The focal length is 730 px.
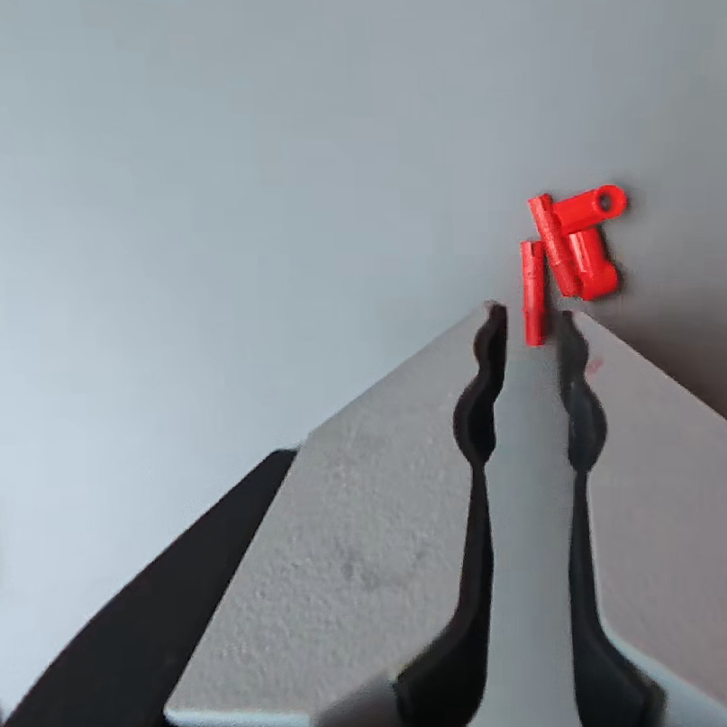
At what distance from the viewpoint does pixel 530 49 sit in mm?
159

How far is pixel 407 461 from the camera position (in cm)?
9.4

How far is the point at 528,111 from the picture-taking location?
16.1 cm

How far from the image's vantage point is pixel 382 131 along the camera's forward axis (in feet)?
0.53

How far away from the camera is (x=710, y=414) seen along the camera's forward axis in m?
0.09

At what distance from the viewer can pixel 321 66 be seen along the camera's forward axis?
0.524ft

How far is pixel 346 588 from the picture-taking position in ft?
0.26

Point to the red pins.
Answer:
[568, 247]
